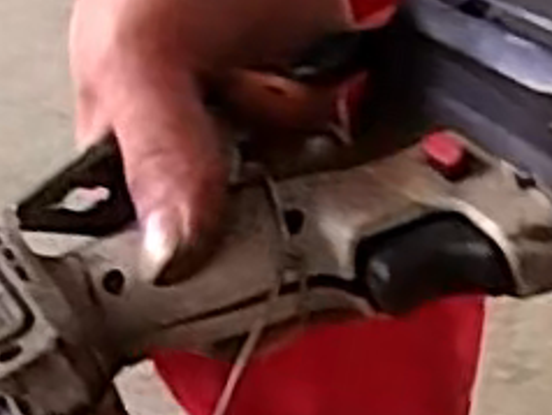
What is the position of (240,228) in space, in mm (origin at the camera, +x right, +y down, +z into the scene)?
(-9, 5, 333)

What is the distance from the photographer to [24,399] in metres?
0.286

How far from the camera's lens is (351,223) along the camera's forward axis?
32.5 cm

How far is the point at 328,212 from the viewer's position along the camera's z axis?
33.0 centimetres

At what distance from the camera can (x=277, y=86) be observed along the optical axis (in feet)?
1.254

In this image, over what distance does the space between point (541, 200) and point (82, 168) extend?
0.120 metres

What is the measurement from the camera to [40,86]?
4.210ft

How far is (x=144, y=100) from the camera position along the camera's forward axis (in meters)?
0.335

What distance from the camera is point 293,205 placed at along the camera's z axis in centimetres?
33.5

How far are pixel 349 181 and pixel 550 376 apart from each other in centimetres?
56.9

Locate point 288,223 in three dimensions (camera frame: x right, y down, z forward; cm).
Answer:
(0.3, 0.4, 33.2)

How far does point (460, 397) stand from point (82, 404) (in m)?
0.433

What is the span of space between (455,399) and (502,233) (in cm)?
39.4

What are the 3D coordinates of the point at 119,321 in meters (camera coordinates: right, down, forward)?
(-0.038, 0.028, 0.330)

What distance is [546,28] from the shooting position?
334 millimetres

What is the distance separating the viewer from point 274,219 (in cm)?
33.3
